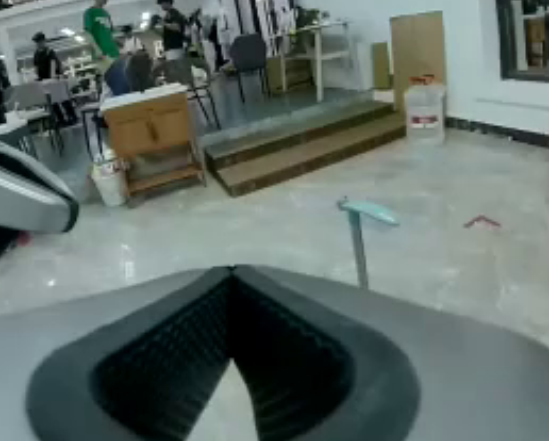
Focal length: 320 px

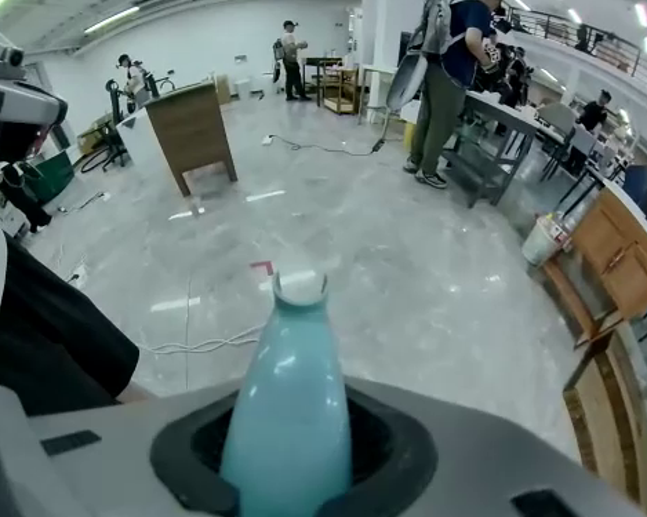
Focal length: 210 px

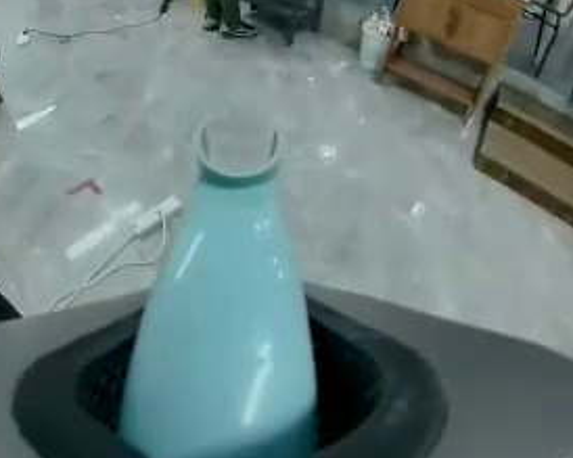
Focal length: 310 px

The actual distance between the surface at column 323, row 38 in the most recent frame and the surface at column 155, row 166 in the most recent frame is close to 1.60 meters.
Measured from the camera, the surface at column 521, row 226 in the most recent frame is 1.29 meters away.
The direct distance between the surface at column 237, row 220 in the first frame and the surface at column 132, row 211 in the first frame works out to 0.80 meters.
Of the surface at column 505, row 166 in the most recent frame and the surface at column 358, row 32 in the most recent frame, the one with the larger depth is the surface at column 358, row 32 in the most recent frame.
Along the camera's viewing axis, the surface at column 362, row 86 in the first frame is 3.10 meters out.
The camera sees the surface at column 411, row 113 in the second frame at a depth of 1.90 meters.
